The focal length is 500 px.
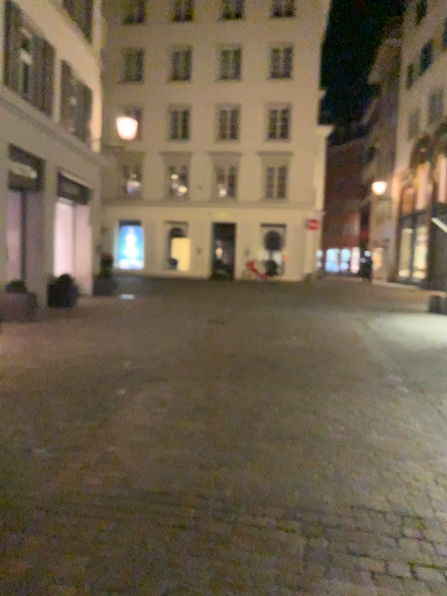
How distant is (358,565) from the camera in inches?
90.7

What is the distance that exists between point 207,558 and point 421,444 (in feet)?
7.24

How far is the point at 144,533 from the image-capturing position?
8.09 ft

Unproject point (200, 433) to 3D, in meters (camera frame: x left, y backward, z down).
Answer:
(0.17, -3.82, 1.08)

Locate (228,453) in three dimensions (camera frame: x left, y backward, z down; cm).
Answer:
(-4, -345, 111)

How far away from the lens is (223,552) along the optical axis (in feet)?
7.68

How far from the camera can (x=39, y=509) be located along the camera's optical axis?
268cm

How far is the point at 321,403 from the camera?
15.3 ft

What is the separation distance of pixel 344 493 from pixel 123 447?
5.00 feet

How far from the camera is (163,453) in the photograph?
343cm

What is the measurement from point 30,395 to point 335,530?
308 centimetres

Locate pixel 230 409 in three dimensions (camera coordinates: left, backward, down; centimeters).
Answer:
(-7, -438, 103)

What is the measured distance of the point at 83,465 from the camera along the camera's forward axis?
10.6 ft

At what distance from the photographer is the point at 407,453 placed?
11.9 feet

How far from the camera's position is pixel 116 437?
3697 millimetres
